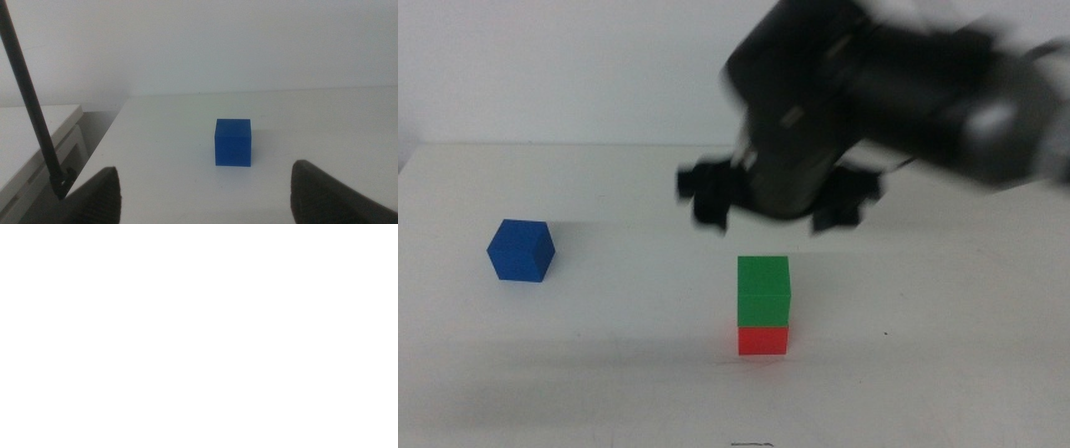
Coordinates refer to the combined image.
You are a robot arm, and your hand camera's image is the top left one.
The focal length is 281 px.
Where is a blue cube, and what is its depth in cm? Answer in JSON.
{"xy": [233, 143], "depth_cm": 39.0}
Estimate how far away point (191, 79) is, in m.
0.64
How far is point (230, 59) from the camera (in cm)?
61.6
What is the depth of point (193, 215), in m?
0.34
